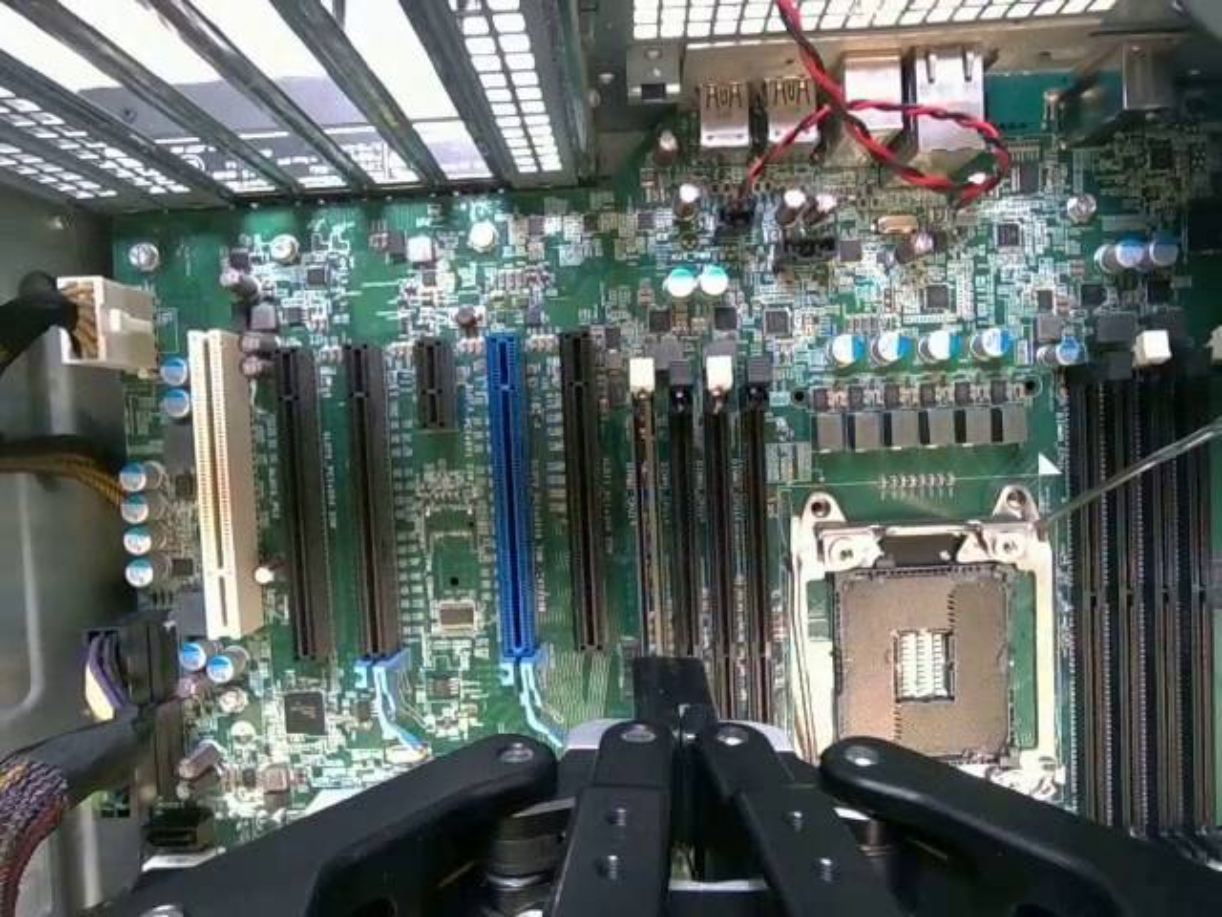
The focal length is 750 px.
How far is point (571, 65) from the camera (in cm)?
15.0
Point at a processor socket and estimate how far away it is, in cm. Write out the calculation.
Pixel: (925, 650)
Edges: (807, 631), (1054, 628)
Apparent size = sqrt((1054 - 807)^2 + (631 - 628)^2) = 247 px
Actual size ≈ 7.1 cm
Distance = focal length * actual size / apparent size = 750 * 7.1 / 247 = 21.6 cm
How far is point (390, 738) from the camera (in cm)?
22.3
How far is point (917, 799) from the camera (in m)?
0.094
